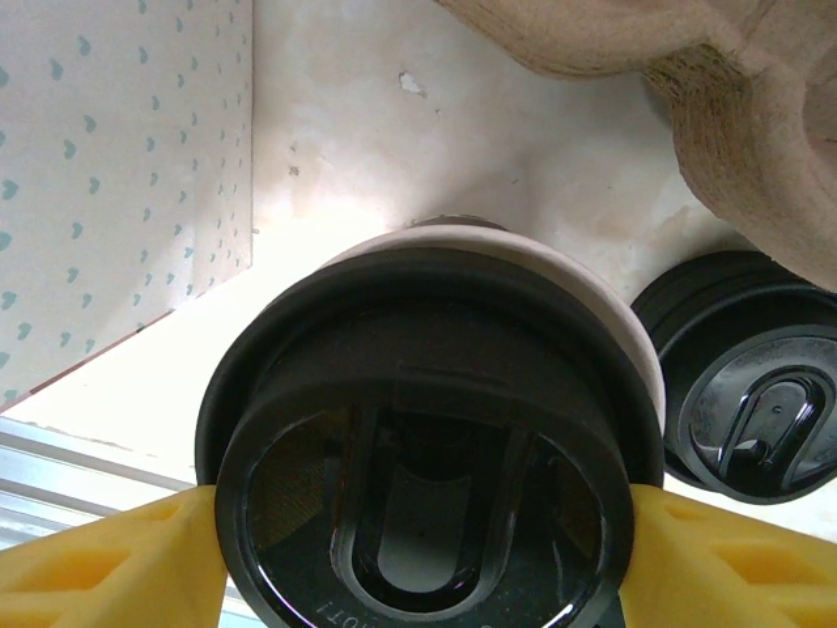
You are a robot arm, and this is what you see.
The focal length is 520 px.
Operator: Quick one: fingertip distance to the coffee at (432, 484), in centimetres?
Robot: 1.6 cm
